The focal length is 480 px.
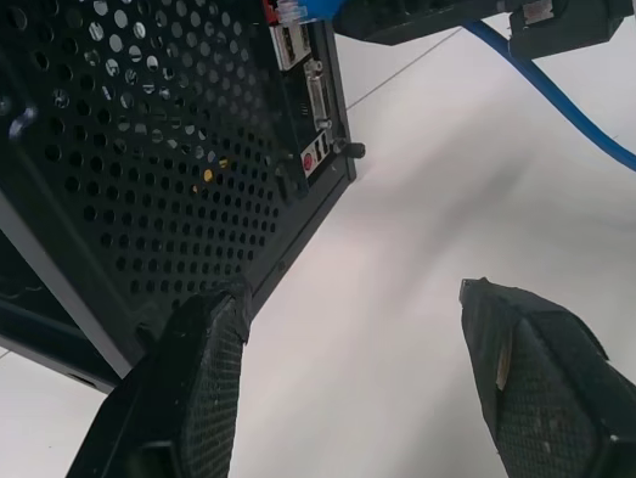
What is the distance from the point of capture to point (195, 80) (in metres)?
0.179

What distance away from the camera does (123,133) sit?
0.156 meters

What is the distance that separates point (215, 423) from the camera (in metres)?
0.074

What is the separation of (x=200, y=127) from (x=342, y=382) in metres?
0.117

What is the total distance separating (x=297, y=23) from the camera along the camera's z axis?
0.222m

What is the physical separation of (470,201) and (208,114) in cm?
15.0

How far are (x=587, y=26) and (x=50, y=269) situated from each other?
0.573 ft

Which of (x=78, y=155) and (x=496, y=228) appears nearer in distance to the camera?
(x=78, y=155)

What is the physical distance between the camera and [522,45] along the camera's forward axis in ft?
0.501

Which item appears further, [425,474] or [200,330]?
[425,474]

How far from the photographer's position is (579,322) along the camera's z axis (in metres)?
0.072

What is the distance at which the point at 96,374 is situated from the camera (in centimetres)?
21.5

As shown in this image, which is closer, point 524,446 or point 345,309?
point 524,446

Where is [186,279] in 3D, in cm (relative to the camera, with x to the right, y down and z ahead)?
(-5.2, 1.6, 19.1)

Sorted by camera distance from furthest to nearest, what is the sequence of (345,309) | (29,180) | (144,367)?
(345,309) → (29,180) → (144,367)

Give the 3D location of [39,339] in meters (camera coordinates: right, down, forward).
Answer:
(-0.143, 0.052, 0.243)

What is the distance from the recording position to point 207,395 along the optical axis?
70mm

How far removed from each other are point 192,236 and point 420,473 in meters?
0.121

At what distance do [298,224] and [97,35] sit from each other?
0.138m

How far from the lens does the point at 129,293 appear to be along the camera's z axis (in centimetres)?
16.8

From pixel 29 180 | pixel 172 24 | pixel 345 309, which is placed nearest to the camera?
pixel 29 180

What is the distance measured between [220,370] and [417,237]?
7.46 inches

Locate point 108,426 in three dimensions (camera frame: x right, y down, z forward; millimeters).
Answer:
(-27, 25, 62)
